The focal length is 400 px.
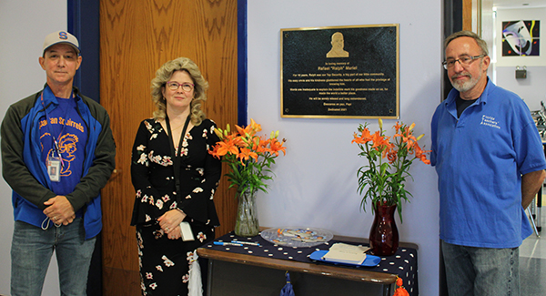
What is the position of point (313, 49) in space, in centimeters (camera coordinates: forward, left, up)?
(216, -22, 54)

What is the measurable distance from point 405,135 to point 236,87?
1084 mm

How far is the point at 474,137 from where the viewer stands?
1614mm

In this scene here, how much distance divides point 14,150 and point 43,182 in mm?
191

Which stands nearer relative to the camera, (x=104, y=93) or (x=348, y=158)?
(x=348, y=158)

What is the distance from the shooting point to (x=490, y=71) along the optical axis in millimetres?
2748

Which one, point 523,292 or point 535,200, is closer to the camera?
point 523,292

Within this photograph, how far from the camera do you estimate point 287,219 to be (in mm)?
2266

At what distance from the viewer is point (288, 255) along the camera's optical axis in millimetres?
1817

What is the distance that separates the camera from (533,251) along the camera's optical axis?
4168 millimetres

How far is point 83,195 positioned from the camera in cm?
187

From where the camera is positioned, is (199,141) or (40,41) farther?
(40,41)

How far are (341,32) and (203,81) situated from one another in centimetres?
78

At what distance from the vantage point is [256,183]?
208 cm

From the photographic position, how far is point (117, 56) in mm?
2764

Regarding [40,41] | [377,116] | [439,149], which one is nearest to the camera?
[439,149]

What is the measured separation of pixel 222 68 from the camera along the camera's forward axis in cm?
246

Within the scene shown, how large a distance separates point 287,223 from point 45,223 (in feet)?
4.00

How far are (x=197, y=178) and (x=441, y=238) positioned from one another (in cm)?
117

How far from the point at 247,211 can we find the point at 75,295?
928 mm

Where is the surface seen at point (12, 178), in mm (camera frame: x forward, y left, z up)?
(1786, 1177, -136)

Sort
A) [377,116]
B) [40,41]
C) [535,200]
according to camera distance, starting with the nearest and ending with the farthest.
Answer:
[377,116] < [40,41] < [535,200]

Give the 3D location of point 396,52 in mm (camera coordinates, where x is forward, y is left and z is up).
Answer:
(2018, -629, 487)
